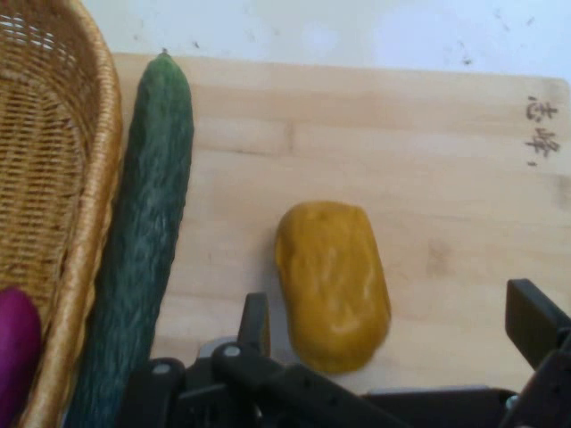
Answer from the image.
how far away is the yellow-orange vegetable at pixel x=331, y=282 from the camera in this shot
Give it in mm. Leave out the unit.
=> 275
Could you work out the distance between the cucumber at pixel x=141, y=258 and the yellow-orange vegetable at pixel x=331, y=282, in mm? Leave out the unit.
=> 102
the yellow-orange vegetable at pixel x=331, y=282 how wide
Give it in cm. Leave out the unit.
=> 5.3
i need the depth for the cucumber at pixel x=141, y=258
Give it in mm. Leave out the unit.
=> 290
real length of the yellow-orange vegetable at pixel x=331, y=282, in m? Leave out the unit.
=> 0.093
